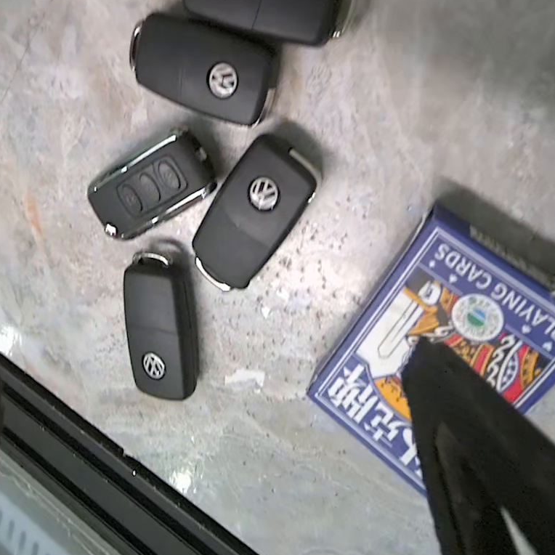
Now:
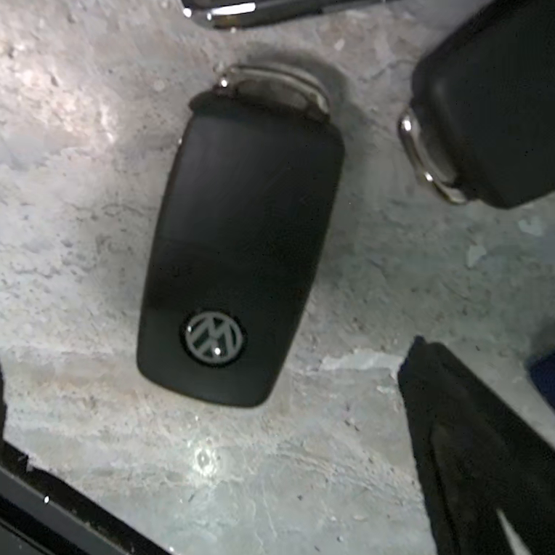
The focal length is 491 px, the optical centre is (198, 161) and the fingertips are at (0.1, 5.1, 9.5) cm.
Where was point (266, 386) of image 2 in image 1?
[187, 387]
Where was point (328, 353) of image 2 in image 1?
[226, 374]
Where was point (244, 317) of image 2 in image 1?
[161, 353]
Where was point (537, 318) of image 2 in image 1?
[307, 340]
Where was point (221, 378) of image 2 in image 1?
[164, 384]
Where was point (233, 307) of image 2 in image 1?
[156, 350]
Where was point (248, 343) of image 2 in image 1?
[166, 365]
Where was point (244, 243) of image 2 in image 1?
[152, 322]
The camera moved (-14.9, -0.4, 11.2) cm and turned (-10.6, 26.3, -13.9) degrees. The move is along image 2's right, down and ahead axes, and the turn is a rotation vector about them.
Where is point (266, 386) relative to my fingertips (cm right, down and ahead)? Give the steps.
Same point in image 1: (187, 387)
Lens distortion: small
Without the rotation = (187, 387) rotated by (10.6, -26.3, 13.9) degrees = (-98, 270)
Disparity in x = -98 - 266 = -364 px
Pixels from centre = -98 - 198 = -296 px
Depth = (focal length * move right - pixels from centre * move ahead) / disparity = (491 * (-14.9) - (-296) * 11.2) / (-364) = (-7315.9 - (-3315.2)) / (-364) = -4000.7 / (-364) = 11.0 cm
Right of the camera: about 1.5 cm
Down from the camera: about 4.7 cm
Offset = (right, down, depth) - fingertips = (1.5, 4.7, 11.0) - (0.1, 5.1, 9.5) = (1.4, -0.4, 1.5) cm
Is that point where the fingertips would close? no
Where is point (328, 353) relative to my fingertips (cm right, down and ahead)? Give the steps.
Same point in image 1: (226, 374)
Lens distortion: small
Without the rotation = (226, 374) rotated by (10.6, -26.3, 13.9) degrees = (-49, 261)
Disparity in x = -49 - 328 = -377 px
Pixels from centre = -49 - 198 = -247 px
Depth = (focal length * move right - pixels from centre * move ahead) / disparity = (491 * (-14.9) - (-247) * 11.2) / (-377) = (-7315.9 - (-2766.4)) / (-377) = -4549.5 / (-377) = 12.1 cm
Right of the camera: about 3.2 cm
Down from the camera: about 4.4 cm
Offset = (right, down, depth) - fingertips = (3.2, 4.4, 12.1) - (0.1, 5.1, 9.5) = (3.1, -0.7, 2.6) cm
Is that point where the fingertips would close? no
